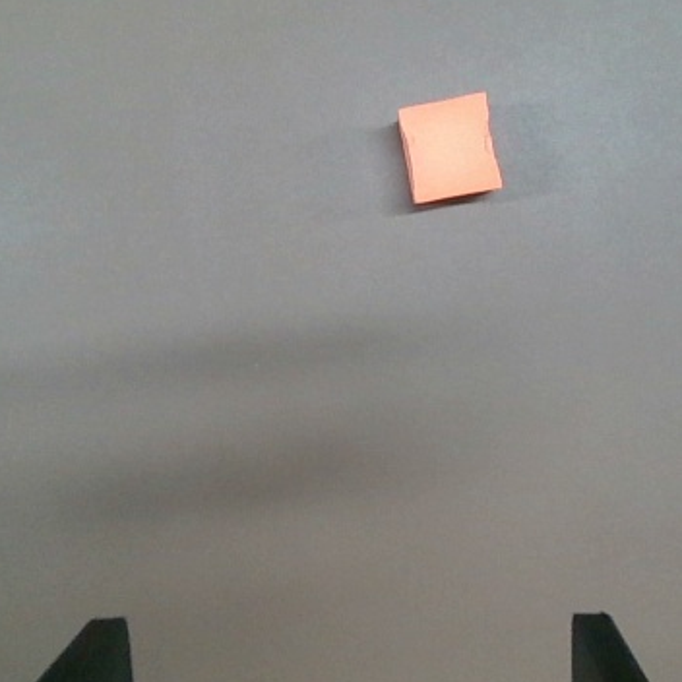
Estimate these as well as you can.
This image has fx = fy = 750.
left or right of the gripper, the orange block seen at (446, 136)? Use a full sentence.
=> Relative to the gripper, the orange block seen at (446, 136) is on the right.
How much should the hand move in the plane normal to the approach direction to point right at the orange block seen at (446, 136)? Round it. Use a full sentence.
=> To center the orange block seen at (446, 136) on the tool axis, the gripper moves 2 in right and 7 in up.
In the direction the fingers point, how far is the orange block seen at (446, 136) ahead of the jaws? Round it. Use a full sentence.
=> The approach-axis offset between the TCP and the orange block seen at (446, 136) is 14 in.
